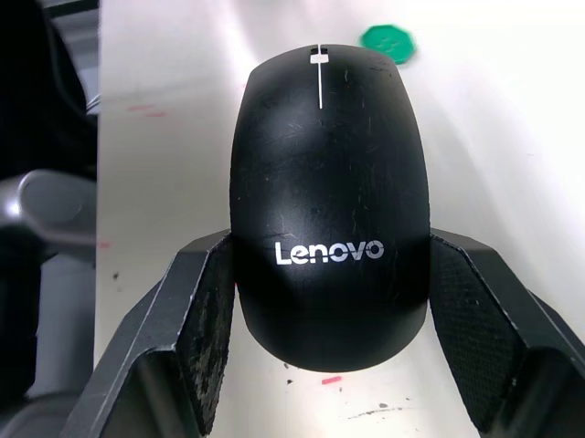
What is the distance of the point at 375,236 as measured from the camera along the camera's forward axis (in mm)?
82

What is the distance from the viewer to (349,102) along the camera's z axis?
0.09 metres

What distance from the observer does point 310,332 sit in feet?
0.28

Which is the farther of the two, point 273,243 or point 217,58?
point 217,58

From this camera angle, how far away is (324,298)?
0.268ft

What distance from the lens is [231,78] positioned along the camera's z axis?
301 mm

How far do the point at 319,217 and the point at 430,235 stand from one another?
0.03 m

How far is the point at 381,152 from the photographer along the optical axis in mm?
88

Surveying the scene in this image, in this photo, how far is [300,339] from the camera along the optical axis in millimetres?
86

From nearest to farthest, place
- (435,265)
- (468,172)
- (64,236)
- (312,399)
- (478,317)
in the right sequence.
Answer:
(478,317) → (435,265) → (312,399) → (468,172) → (64,236)

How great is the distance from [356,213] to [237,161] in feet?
0.12

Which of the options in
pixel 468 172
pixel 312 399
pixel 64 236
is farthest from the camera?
pixel 64 236

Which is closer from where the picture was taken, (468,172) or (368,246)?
(368,246)

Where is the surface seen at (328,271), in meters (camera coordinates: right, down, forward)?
(0.008, 0.012, 0.081)

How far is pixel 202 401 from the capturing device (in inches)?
2.54

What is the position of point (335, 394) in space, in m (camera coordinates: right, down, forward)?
(0.025, 0.102, 0.205)

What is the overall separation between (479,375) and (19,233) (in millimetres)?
438

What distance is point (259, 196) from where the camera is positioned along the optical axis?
0.291 feet

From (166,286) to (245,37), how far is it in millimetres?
312

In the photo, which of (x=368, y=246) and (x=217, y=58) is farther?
(x=217, y=58)

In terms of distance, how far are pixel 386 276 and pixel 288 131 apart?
0.04 meters

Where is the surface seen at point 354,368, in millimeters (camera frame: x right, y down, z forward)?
(15, 37, 88)

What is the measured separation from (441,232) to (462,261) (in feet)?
0.07
